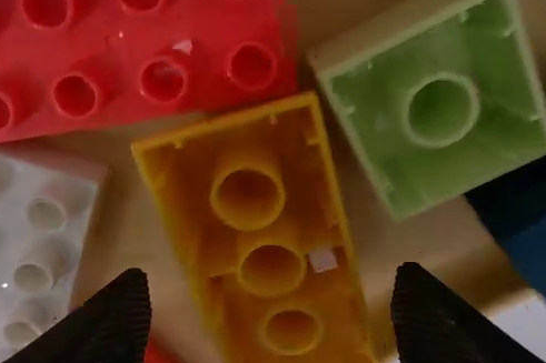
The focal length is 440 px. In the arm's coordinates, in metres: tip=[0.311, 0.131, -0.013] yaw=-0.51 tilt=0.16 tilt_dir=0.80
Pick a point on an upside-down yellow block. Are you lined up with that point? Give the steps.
Upside-down yellow block: pixel (285, 266)
Spot straight below the gripper: (273, 290)
Gap right in the picture ≈ 0.002 m
Gap up in the picture ≈ 0.008 m
Picture right, in the arm's axes = (cos(yaw), sin(yaw)) = (cos(-0.51), sin(-0.51)) = (0.873, -0.488)
Picture up, in the arm's axes = (-sin(yaw), cos(yaw)) = (0.488, 0.873)
Move = gap right · picture right + gap up · picture up = 0.002 · (0.873, -0.488) + 0.008 · (0.488, 0.873) = (0.006, 0.006) m
Target = tip + move = (0.311, 0.131) + (0.006, 0.006) = (0.317, 0.137) m
Distance to move = √(0.006² + 0.006²) = 0.008 m
Lined up (within 0.02 m)? 0.008 < 0.02, so yes
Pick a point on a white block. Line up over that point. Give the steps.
White block: pixel (0, 250)
Spot straight below the gripper: (273, 290)
Gap right in the picture ≈ -0.059 m
Gap up in the picture ≈ 0.008 m
Picture right, in the arm's axes = (cos(yaw), sin(yaw)) = (cos(-0.51), sin(-0.51)) = (0.873, -0.488)
Picture up, in the arm's axes = (-sin(yaw), cos(yaw)) = (0.488, 0.873)
Move = gap right · picture right + gap up · picture up = -0.059 · (0.873, -0.488) + 0.008 · (0.488, 0.873) = (-0.048, 0.036) m
Target = tip + move = (0.311, 0.131) + (-0.048, 0.036) = (0.263, 0.167) m
Distance to move = √((-0.048)² + 0.036²) = 0.060 m
Lined up already (within 0.02 m)? 0.060 ≥ 0.02, so no
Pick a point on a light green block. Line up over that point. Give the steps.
Light green block: pixel (442, 100)
Spot straight below the gripper: (273, 290)
Gap right in the picture ≈ 0.030 m
Gap up in the picture ≈ 0.042 m
Picture right, in the arm's axes = (cos(yaw), sin(yaw)) = (cos(-0.51), sin(-0.51)) = (0.873, -0.488)
Picture up, in the arm's axes = (-sin(yaw), cos(yaw)) = (0.488, 0.873)
Move = gap right · picture right + gap up · picture up = 0.030 · (0.873, -0.488) + 0.042 · (0.488, 0.873) = (0.047, 0.022) m
Target = tip + move = (0.311, 0.131) + (0.047, 0.022) = (0.358, 0.153) m
Distance to move = √(0.047² + 0.022²) = 0.052 m
Lined up already (within 0.02 m)? 0.052 ≥ 0.02, so no
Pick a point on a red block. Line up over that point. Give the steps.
Red block: pixel (118, 30)
Spot straight below the gripper: (273, 290)
Gap right in the picture ≈ -0.028 m
Gap up in the picture ≈ 0.056 m
Picture right, in the arm's axes = (cos(yaw), sin(yaw)) = (cos(-0.51), sin(-0.51)) = (0.873, -0.488)
Picture up, in the arm's axes = (-sin(yaw), cos(yaw)) = (0.488, 0.873)
Move = gap right · picture right + gap up · picture up = -0.028 · (0.873, -0.488) + 0.056 · (0.488, 0.873) = (0.003, 0.063) m
Target = tip + move = (0.311, 0.131) + (0.003, 0.063) = (0.314, 0.194) m
Distance to move = √(0.003² + 0.063²) = 0.063 m
Lined up already (within 0.02 m)? 0.063 ≥ 0.02, so no
